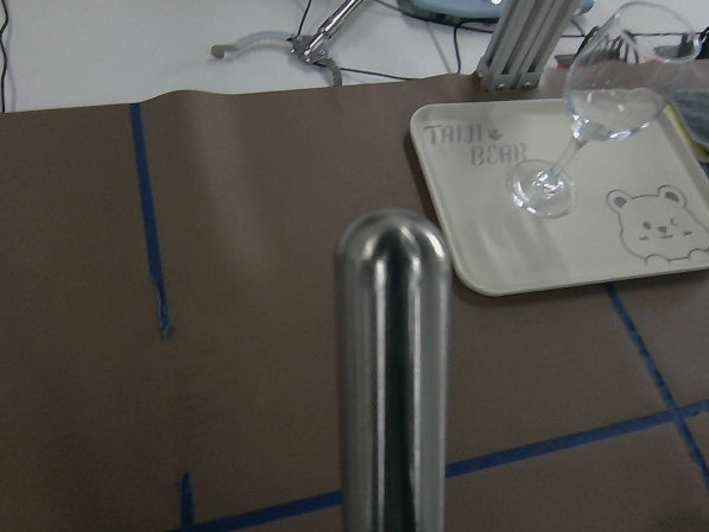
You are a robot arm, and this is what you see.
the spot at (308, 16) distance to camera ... 0.816 m.
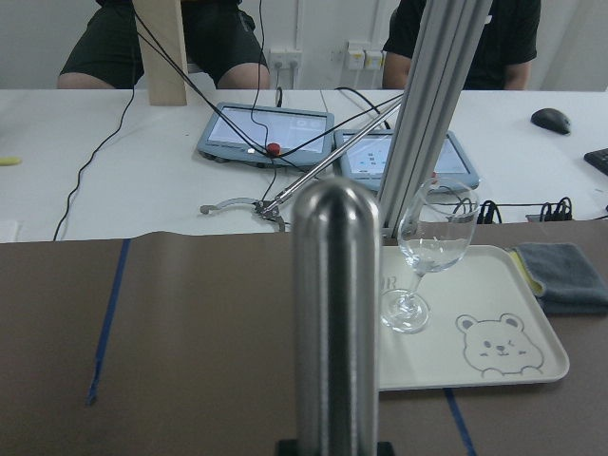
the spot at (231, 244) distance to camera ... 0.656 m.
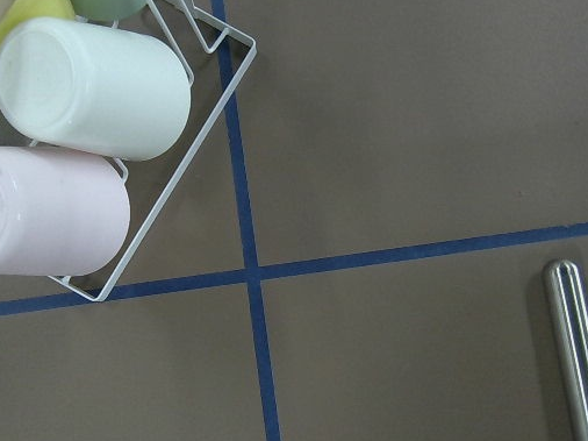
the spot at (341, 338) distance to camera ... 0.387 m.
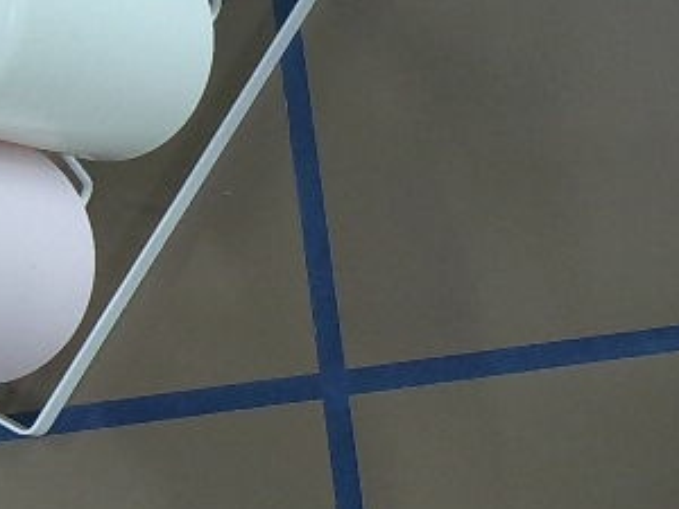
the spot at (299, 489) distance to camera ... 0.388 m.
